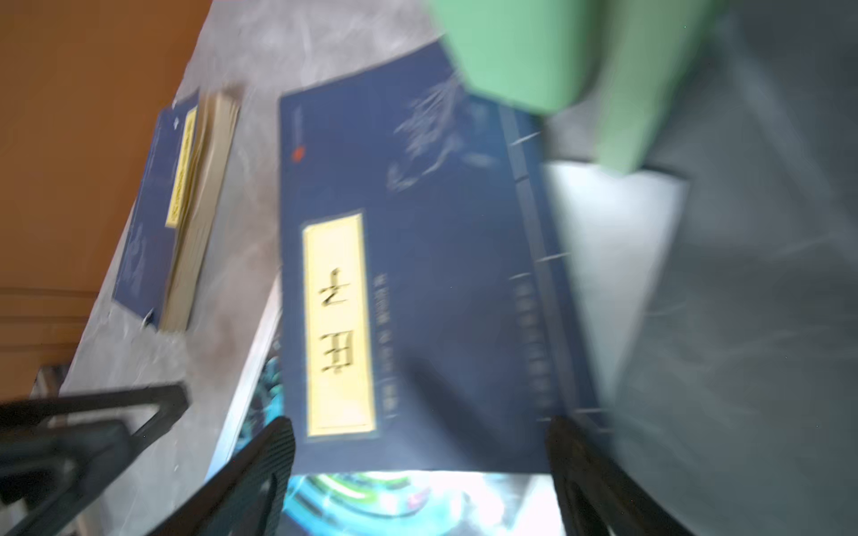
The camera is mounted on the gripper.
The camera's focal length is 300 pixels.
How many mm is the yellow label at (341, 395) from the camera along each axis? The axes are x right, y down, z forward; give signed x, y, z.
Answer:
(-34, 56, 133)
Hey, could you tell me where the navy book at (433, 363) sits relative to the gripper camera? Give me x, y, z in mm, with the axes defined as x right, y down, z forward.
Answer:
(6, 40, 123)
